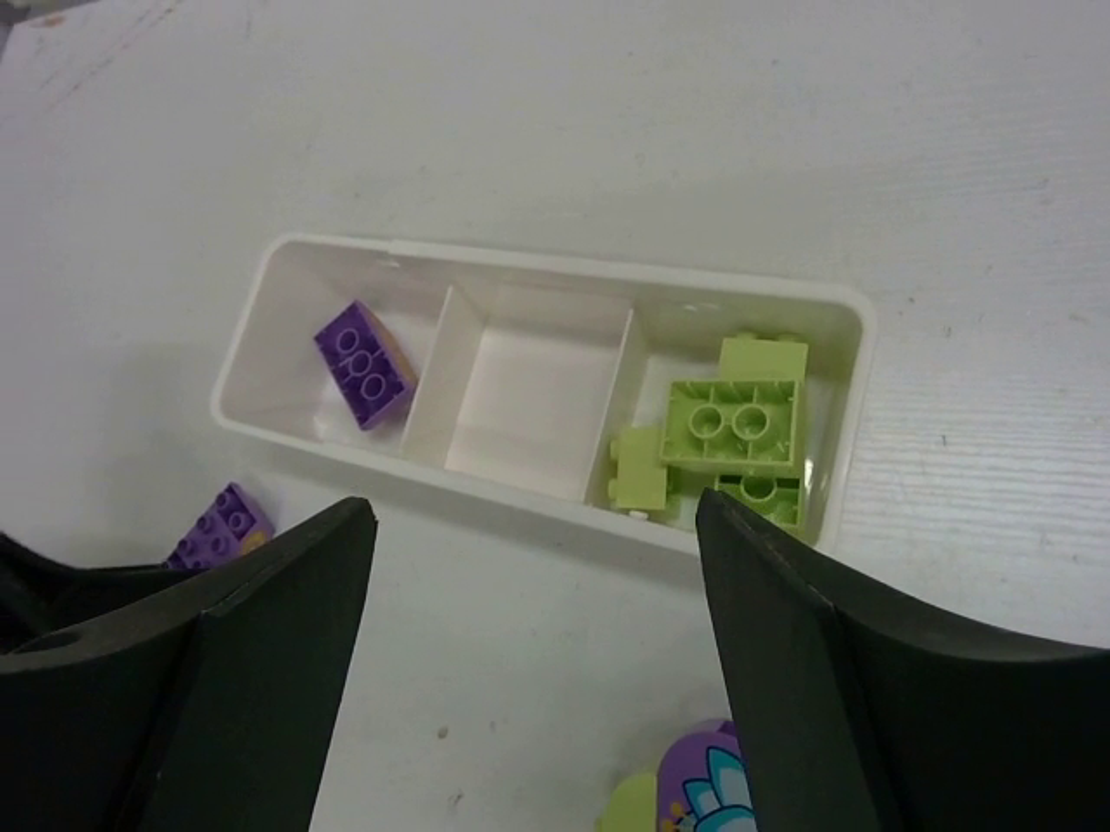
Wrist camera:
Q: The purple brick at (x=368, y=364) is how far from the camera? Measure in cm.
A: 34.7 centimeters
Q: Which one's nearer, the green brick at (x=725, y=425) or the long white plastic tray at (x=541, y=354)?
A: the green brick
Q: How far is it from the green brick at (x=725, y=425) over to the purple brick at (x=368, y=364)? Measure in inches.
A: 7.5 inches
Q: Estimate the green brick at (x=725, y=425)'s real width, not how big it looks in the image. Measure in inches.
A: 1.3 inches
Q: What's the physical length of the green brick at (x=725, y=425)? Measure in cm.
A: 4.8 centimeters
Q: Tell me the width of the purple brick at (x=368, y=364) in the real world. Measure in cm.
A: 3.6 centimeters
